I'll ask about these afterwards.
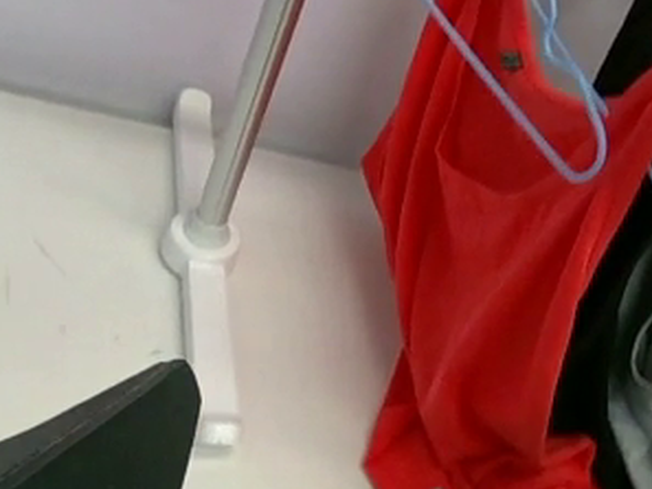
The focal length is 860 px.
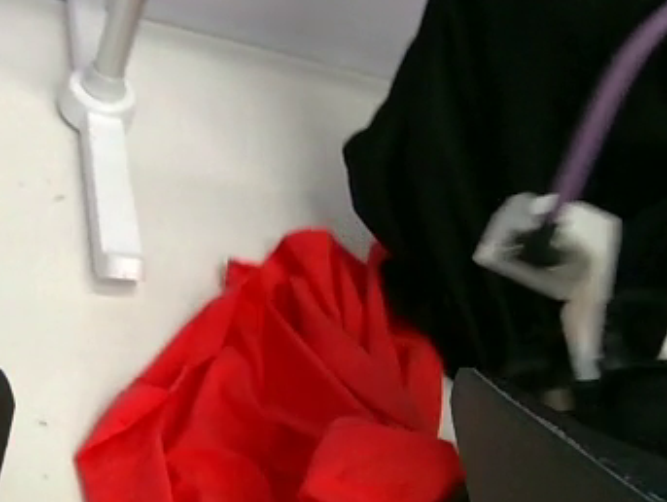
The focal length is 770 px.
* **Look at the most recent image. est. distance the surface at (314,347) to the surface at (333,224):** 14 centimeters.
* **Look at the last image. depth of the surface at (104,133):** 57 centimeters.
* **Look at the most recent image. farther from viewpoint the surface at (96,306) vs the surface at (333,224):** The surface at (333,224).
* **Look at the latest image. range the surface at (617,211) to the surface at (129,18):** 36 centimeters.
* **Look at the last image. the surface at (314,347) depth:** 53 centimeters.
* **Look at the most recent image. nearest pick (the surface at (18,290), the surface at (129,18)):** The surface at (18,290).
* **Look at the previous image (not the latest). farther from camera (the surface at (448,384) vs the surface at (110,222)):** The surface at (110,222).
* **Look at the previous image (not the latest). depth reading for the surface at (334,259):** 75 centimeters.
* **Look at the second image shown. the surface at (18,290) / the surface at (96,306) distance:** 5 centimeters.
